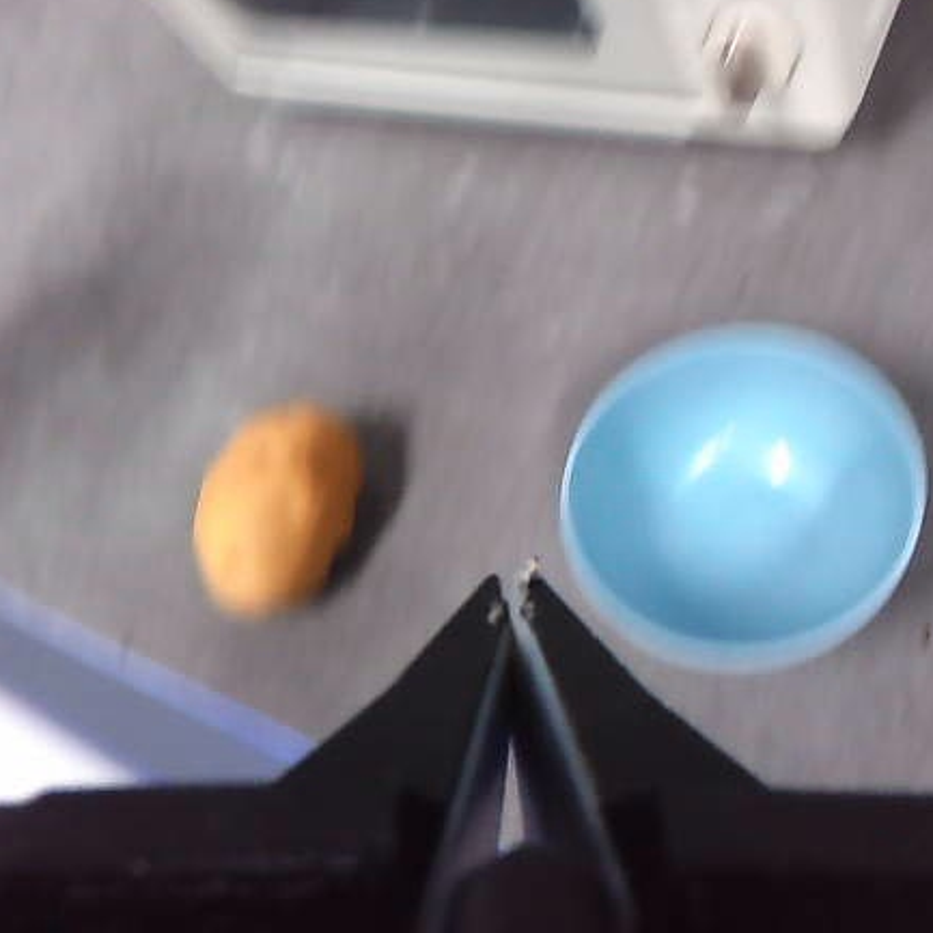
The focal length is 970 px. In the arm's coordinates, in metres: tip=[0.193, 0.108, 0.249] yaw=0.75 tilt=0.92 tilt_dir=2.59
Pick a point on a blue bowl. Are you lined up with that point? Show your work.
Blue bowl: pixel (746, 470)
Spot straight below the gripper: (736, 811)
Error right in the picture ≈ 0.018 m
Error up in the picture ≈ 0.121 m
Picture right, in the arm's axes = (cos(yaw), sin(yaw)) = (cos(0.75), sin(0.75)) = (0.732, 0.682)
Picture up, in the arm's axes = (-sin(yaw), cos(yaw)) = (-0.682, 0.732)
Move = error right * picture right + error up * picture up = 0.018 * (0.732, 0.682) + 0.121 * (-0.682, 0.732) = (-0.069, 0.101) m
Goal = tip + move = (0.193, 0.108) + (-0.069, 0.101) = (0.124, 0.209) m
Length of the move = sqrt((-0.069)^2 + 0.101^2) = 0.122 m
Lined up (within 0.02 m)? 0.122 >= 0.02, so no
